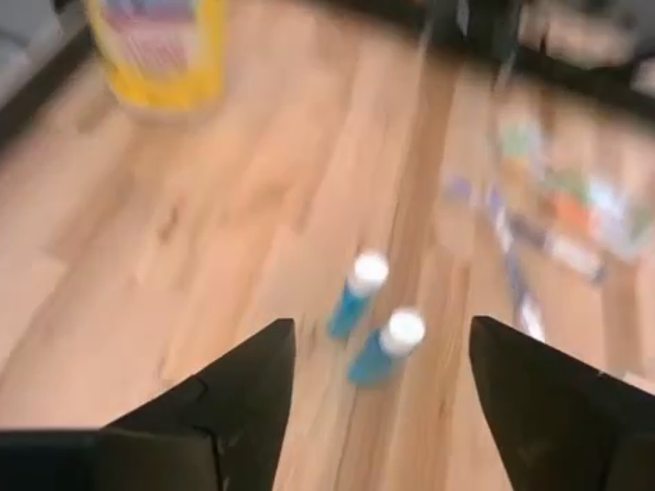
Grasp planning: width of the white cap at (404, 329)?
0.8 in
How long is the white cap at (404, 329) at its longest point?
1.2 in
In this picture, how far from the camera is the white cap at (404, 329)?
10.5 in
